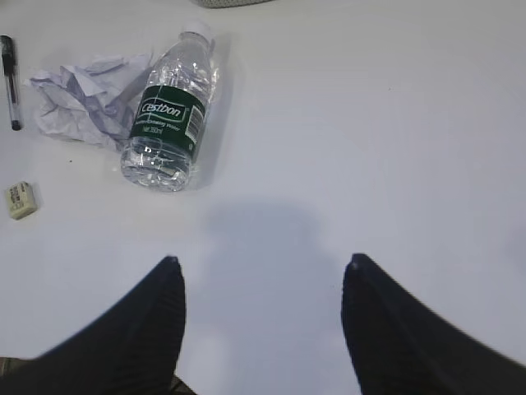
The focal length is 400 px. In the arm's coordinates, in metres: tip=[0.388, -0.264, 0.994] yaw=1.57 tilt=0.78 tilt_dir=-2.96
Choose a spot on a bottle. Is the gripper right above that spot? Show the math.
Bottle: at (168, 115)
Where the gripper would land: (305, 300)
Gap right in the image ≈ -0.108 m
Gap up in the image ≈ 0.155 m
Image right, in the arm's axes = (cos(yaw), sin(yaw)) = (cos(1.57), sin(1.57)) = (0.001, 1.000)
Image up, in the arm's axes = (-sin(yaw), cos(yaw)) = (-1.000, 0.001)
Move = gap right × image right + gap up × image up = -0.108 × (0.001, 1.000) + 0.155 × (-1.000, 0.001) = (-0.155, -0.108) m
Goal = tip + move = (0.388, -0.264) + (-0.155, -0.108) = (0.233, -0.372) m
Length of the move = √((-0.155)² + (-0.108)²) = 0.189 m
Lined up (within 0.02 m)? 0.189 ≥ 0.02, so no
